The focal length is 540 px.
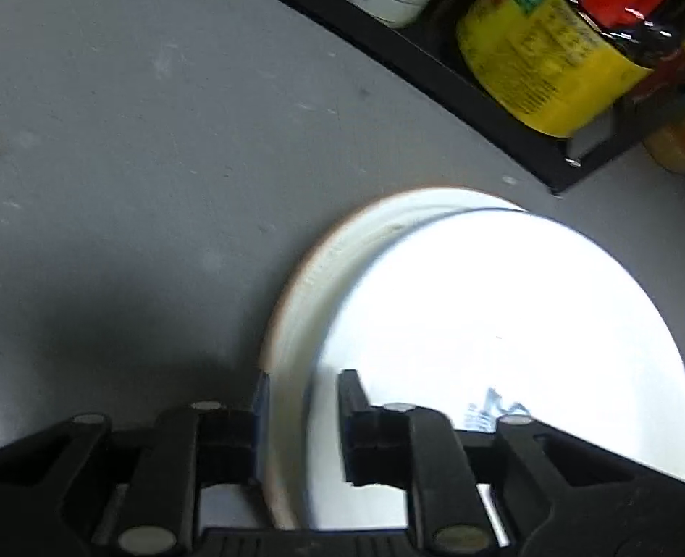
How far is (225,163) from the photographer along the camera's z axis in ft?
0.75

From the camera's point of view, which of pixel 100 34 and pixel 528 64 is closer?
pixel 100 34

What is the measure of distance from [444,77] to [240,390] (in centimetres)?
19.2

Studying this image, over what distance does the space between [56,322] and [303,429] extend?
103mm

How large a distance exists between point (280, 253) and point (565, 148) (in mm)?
181

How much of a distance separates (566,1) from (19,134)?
0.25 m

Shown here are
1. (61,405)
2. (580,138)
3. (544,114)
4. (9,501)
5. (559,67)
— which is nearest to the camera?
(9,501)

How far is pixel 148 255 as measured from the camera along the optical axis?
203 mm

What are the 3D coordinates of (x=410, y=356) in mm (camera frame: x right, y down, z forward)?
(25, 28, 196)

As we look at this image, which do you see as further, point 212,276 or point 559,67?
point 559,67

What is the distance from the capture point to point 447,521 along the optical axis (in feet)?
0.22

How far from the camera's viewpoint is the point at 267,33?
0.849 feet

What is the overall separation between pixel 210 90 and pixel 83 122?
0.201ft

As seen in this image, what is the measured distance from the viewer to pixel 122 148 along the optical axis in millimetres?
210

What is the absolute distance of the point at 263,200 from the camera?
23.0 cm

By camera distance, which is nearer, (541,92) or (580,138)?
(541,92)

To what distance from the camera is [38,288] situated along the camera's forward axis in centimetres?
18.1

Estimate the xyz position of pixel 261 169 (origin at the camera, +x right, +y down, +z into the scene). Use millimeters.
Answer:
(-36, -48, 234)

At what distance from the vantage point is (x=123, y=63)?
220 millimetres

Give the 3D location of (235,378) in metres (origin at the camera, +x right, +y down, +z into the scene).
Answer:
(-0.041, 0.039, 0.205)

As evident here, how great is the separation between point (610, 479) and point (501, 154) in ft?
0.84

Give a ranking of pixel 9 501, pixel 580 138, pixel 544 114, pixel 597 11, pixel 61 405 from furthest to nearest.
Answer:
1. pixel 580 138
2. pixel 544 114
3. pixel 597 11
4. pixel 61 405
5. pixel 9 501

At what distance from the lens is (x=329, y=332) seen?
171mm
